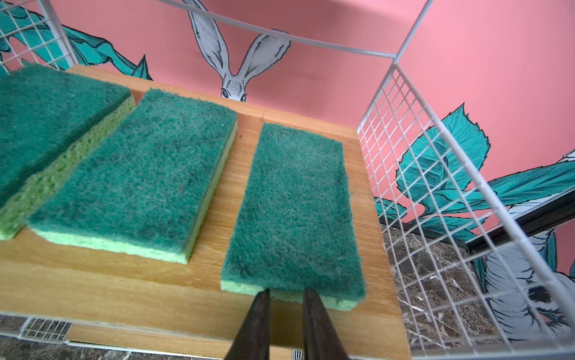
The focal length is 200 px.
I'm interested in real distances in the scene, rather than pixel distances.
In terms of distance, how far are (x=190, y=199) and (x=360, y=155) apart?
6.14 inches

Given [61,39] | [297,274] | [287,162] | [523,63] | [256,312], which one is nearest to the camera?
[256,312]

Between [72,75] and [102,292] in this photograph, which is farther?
[72,75]

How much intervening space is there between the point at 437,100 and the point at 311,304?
0.38m

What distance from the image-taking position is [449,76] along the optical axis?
30.2 cm

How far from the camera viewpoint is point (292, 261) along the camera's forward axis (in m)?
0.10

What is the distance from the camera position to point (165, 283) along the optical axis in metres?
0.10

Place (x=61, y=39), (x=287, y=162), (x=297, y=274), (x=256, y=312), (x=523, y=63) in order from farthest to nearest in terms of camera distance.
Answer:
(x=523, y=63), (x=61, y=39), (x=287, y=162), (x=297, y=274), (x=256, y=312)

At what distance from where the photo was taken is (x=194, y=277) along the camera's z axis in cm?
10.7

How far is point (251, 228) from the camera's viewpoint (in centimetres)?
10.9

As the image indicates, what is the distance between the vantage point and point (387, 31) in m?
0.28

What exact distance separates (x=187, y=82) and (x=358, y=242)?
39.6 cm

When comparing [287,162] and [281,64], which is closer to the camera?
[287,162]

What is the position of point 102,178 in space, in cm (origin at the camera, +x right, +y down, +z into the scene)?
(-9.8, -0.4, 10.8)

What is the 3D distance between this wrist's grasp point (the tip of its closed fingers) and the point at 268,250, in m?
0.02

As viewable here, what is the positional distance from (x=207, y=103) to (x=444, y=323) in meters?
0.52

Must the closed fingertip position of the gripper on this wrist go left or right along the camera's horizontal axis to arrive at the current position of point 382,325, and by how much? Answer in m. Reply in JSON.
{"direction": "right", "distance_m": 0.055}

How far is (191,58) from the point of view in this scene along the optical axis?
0.34 meters

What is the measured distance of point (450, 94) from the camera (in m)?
0.32

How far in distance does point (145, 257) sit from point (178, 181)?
0.04 meters

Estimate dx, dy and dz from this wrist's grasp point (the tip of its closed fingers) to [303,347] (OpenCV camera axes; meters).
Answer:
(0.010, 0.020, 0.000)

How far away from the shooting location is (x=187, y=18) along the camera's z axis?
12.08 inches

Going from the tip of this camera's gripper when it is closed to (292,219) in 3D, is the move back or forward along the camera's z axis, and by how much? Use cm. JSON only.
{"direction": "forward", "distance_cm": 2.1}

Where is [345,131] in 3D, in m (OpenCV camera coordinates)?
(0.065, -0.055, 0.217)

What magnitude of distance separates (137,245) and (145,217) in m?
0.01

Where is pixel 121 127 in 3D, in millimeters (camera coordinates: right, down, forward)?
(-107, -36, 132)

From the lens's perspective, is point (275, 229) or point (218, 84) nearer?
point (275, 229)
